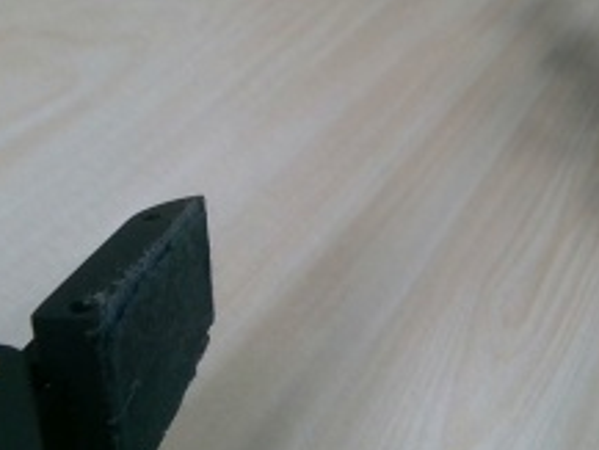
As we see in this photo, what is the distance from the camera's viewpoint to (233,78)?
21.9 centimetres

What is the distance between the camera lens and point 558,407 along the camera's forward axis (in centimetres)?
18.8

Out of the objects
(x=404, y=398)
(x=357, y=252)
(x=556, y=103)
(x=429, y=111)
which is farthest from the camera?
(x=556, y=103)

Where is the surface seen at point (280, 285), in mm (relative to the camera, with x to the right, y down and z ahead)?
(-5, 18, 181)

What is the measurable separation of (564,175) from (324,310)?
0.136 meters

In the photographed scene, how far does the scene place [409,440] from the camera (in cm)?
16.9

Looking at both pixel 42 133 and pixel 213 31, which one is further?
pixel 213 31

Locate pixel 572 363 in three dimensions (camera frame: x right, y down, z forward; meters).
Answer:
(0.094, 0.048, 0.198)

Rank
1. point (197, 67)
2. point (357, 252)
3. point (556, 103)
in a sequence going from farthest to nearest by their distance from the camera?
point (556, 103)
point (197, 67)
point (357, 252)

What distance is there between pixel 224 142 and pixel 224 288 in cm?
5.3

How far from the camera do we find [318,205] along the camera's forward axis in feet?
0.660

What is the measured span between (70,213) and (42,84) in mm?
48

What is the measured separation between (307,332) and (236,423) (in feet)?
0.107

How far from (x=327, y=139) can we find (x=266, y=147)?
2.4 cm

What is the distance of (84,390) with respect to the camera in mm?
69

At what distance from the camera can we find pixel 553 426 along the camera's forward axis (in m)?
0.184

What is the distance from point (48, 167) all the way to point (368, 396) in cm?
11.3

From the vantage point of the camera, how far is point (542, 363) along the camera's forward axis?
0.641 ft

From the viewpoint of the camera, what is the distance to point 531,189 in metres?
0.238

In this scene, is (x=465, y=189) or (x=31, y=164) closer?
(x=31, y=164)

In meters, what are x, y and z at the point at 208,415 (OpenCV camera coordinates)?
(-0.022, 0.048, 0.157)

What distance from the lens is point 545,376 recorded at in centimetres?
19.3

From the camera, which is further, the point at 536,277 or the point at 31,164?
the point at 536,277
